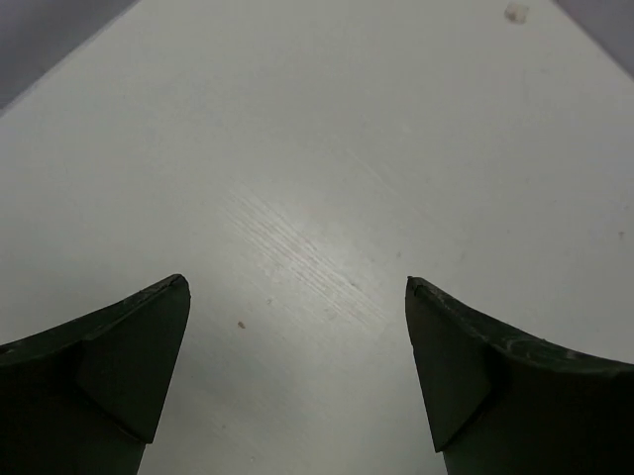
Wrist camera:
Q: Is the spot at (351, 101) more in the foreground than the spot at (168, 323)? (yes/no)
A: no
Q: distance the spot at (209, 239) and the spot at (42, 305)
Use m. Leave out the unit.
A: 0.134
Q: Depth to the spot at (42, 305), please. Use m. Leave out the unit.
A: 0.293
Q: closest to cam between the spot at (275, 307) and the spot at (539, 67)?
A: spot at (275, 307)
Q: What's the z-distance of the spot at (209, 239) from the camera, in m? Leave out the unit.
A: 0.329
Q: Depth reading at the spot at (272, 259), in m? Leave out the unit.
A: 0.338
